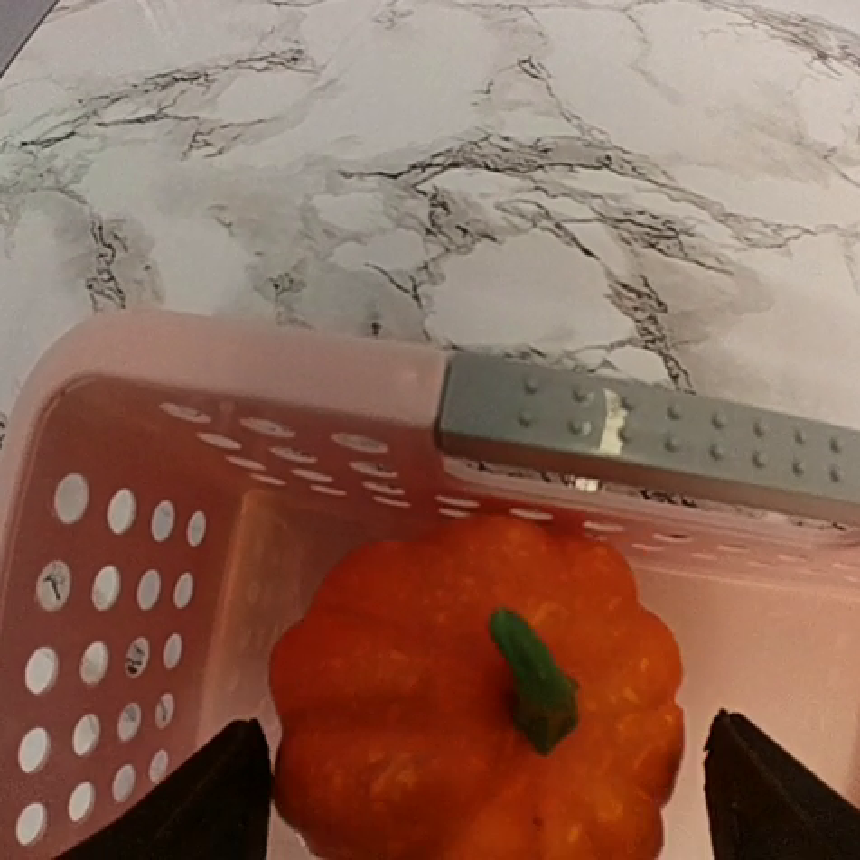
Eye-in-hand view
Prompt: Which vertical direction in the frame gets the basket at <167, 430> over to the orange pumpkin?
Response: down

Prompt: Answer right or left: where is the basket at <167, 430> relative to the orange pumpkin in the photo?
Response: left

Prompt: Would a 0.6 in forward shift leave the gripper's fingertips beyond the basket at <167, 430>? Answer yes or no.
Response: no

